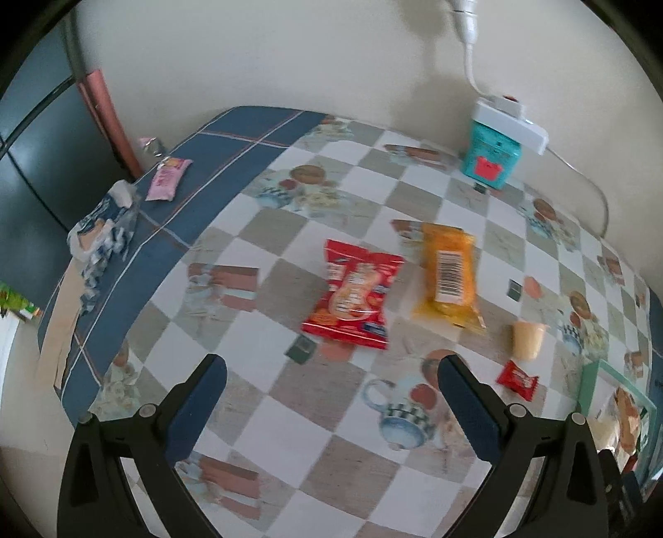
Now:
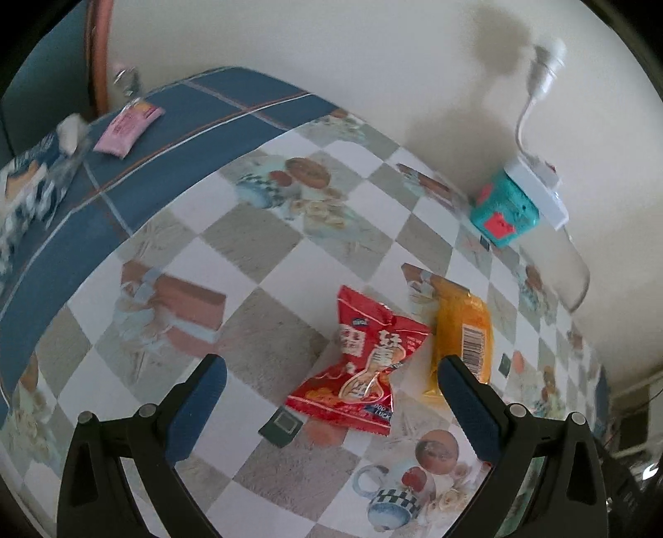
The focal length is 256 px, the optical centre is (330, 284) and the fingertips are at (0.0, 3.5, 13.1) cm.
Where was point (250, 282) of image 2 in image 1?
[274, 256]
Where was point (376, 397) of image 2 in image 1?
[361, 311]
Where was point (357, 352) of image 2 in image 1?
[337, 277]
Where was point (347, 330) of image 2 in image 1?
[329, 265]
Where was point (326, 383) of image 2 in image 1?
[321, 305]
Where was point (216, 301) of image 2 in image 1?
[253, 273]
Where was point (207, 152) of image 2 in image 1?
[231, 180]
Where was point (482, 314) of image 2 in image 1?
[457, 240]
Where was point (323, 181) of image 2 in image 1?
[320, 177]
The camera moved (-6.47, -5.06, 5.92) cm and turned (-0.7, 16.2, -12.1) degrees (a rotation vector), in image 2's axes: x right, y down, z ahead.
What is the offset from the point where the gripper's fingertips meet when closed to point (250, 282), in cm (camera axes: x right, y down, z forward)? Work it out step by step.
Match in image 1: (274, 256)
Lens distortion: small
With the camera's turn undone = (274, 256) rotated by (0.7, -16.2, 12.1) degrees = (200, 229)
Parallax in y = 229 - 282 = -53 px
Pixels from centre = 229 - 284 = -55 px
Depth = (focal length · move down - pixels from centre · move ahead) / parallax = (256 · (-5.06) - (-55) · 5.92) / (-53) = (-1295.36 - (-325.6)) / (-53) = -969.76 / (-53) = 18.3 cm
Right of the camera ≈ -6.0 cm
Down from the camera ≈ -0.2 cm
From the fingertips = (right, down, depth) - fingertips = (-6.0, -0.2, 18.3) - (0.0, 3.5, 13.1) = (-6.0, -3.7, 5.2) cm
Between the fingers? no
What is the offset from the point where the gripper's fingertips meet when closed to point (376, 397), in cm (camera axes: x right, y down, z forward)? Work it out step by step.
Match in image 1: (361, 311)
Lens distortion: small
With the camera's turn undone = (361, 311) rotated by (0.7, -16.2, 12.1) degrees = (283, 306)
Parallax in x = 283 - 376 = -93 px
Pixels from centre = 283 - 330 = -47 px
Depth = (focal length · move right - pixels from centre · move ahead) / parallax = (256 · (-6.47) - (-47) · 5.92) / (-93) = (-1656.32 - (-278.24)) / (-93) = -1378.08 / (-93) = 14.8 cm
Right of the camera ≈ 2.9 cm
Down from the camera ≈ 7.1 cm
From the fingertips = (right, down, depth) - fingertips = (2.9, 7.1, 14.8) - (0.0, 3.5, 13.1) = (2.9, 3.6, 1.7) cm
Between the fingers? no
